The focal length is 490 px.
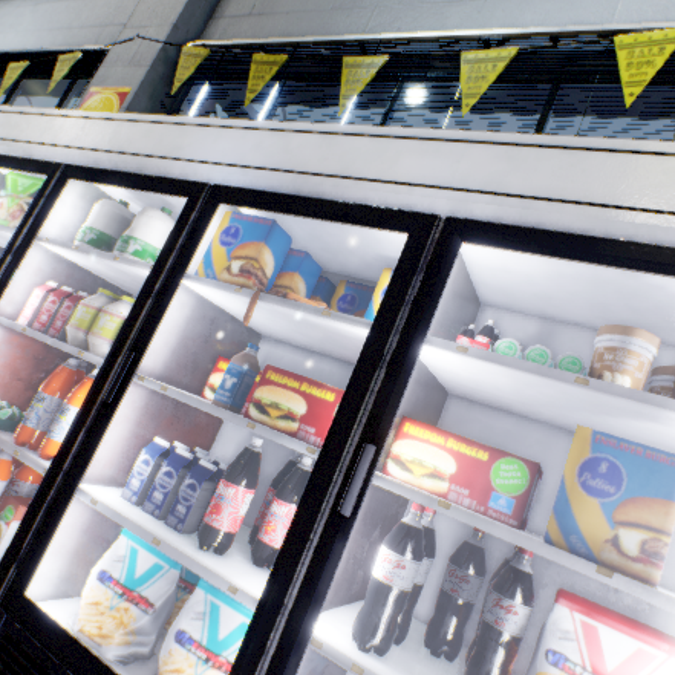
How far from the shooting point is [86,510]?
6.30 feet

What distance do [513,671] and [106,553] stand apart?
1.51 metres

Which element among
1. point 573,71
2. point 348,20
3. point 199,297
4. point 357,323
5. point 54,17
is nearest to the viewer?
point 357,323

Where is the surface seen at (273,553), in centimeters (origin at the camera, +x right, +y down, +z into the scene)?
(-21, 74, 166)

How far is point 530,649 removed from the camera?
1558 millimetres

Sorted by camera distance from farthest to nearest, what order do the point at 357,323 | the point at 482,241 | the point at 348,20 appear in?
the point at 348,20 > the point at 357,323 > the point at 482,241

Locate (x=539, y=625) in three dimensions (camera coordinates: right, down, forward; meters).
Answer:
(0.69, 0.98, 1.57)

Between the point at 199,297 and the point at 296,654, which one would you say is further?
the point at 199,297

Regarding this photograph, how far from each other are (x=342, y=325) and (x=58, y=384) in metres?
1.29

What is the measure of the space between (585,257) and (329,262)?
129 centimetres

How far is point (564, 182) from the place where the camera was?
137cm

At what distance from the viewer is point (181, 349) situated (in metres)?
2.12

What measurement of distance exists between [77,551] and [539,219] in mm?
2031

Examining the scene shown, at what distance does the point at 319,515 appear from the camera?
1.35 meters

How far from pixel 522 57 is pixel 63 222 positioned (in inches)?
113

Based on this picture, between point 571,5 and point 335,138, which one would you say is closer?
point 335,138

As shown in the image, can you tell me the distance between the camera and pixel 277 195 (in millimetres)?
1874

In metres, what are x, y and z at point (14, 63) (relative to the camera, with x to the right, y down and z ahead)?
(-3.35, -2.85, 5.53)

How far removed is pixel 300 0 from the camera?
4.29m

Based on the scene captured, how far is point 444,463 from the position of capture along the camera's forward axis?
1.49 m

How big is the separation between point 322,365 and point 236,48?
3.21 m

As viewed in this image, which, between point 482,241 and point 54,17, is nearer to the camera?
point 482,241

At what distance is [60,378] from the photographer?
2.14m
